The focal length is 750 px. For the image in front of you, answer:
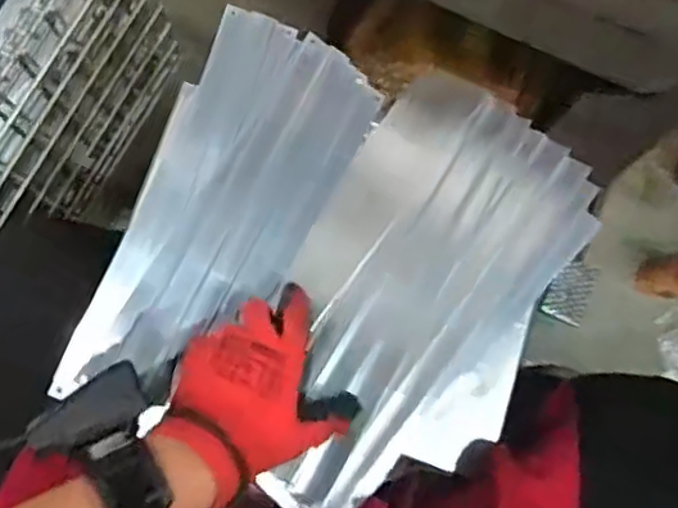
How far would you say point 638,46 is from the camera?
0.584 metres

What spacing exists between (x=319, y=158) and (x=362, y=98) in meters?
0.063

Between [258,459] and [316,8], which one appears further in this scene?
[316,8]

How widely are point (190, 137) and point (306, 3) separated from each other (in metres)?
0.267

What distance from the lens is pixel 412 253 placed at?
22.62 inches

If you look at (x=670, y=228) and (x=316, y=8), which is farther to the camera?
(x=670, y=228)

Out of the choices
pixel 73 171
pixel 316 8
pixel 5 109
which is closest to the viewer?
pixel 5 109

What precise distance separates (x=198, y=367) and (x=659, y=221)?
938mm

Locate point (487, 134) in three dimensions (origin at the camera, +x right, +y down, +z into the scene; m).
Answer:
(0.114, -0.094, 0.592)

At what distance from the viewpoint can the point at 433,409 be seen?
567 mm

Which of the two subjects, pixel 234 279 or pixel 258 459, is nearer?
pixel 258 459

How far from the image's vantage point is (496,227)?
0.587 metres

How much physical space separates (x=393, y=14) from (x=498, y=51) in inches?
6.21

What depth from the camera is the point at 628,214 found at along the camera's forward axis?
1.201 metres

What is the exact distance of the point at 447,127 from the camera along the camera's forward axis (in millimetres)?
598

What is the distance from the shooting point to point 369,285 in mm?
569

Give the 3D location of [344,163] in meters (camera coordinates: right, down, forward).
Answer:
(0.004, -0.073, 0.605)

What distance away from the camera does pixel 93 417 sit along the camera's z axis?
42.9 centimetres

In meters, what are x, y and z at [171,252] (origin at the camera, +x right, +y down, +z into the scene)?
(-0.126, -0.002, 0.556)

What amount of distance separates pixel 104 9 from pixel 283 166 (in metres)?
0.326

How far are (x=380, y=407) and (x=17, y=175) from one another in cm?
45.6

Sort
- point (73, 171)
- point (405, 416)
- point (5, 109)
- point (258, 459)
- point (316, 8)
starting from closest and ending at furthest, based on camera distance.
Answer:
point (258, 459), point (405, 416), point (5, 109), point (316, 8), point (73, 171)

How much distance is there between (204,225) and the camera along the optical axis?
56.5cm
